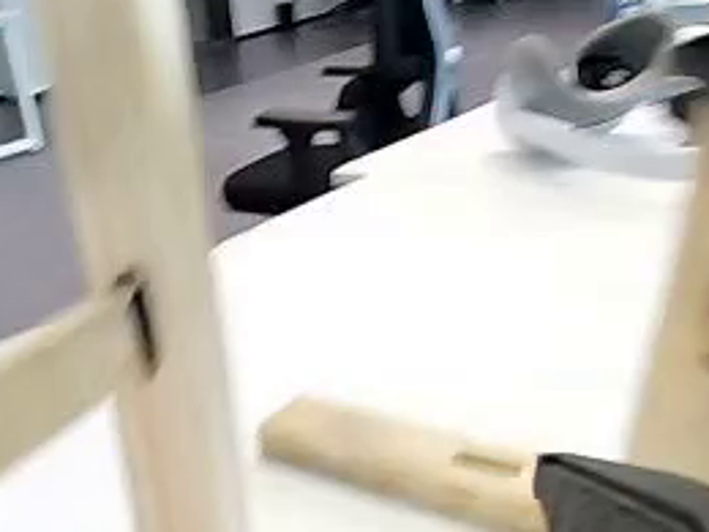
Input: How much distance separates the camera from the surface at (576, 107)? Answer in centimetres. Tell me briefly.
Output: The surface at (576, 107) sits 78.0 cm from the camera.
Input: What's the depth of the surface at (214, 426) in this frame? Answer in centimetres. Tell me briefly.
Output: Looking through the camera, the surface at (214, 426) is about 22.2 cm away.
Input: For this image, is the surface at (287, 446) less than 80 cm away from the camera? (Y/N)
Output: Y
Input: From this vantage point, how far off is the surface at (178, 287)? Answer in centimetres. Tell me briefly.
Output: Relative to the camera, the surface at (178, 287) sits at a depth of 20.3 cm.
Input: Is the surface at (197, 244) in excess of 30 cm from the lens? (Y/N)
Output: N
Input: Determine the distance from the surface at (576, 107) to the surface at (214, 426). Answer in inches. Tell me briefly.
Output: Between the surface at (576, 107) and the surface at (214, 426), the distance is 24.3 in.
